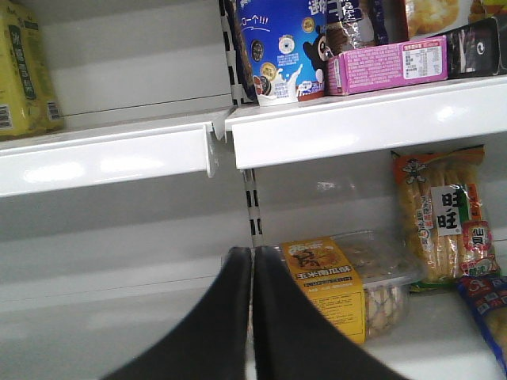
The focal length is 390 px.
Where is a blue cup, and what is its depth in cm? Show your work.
Location: (277, 47)
Edges: (247, 53), (328, 47)
Size in the image = √((328 - 247)² + (53 - 47)²) = 81 px
Real size ≈ 7.8 cm
Depth = focal length · real size / size in the image = 390 · 7.8 / 81 = 37.6 cm
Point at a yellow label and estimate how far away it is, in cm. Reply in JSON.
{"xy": [341, 286], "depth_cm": 44.7}
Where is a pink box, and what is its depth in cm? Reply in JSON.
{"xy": [388, 64], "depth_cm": 32.4}
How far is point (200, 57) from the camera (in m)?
0.60
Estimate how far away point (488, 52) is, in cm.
28.1
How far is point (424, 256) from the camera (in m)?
0.57
